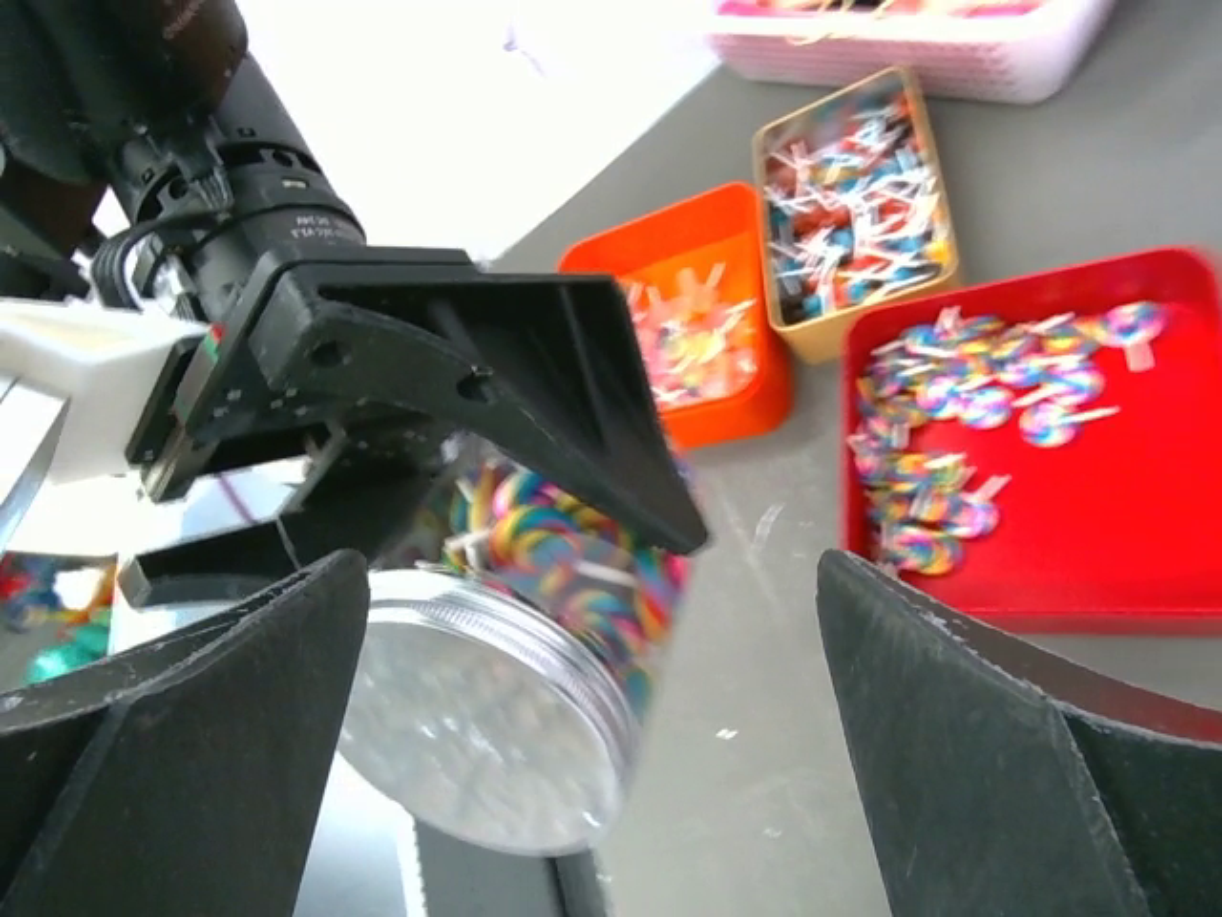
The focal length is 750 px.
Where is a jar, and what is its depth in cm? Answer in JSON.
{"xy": [520, 639], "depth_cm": 15.8}
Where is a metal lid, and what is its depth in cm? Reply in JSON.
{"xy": [489, 725], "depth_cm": 17.1}
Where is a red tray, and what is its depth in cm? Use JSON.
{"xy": [1093, 553], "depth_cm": 39.1}
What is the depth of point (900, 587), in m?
0.12
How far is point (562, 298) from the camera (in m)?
0.19
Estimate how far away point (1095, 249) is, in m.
0.45
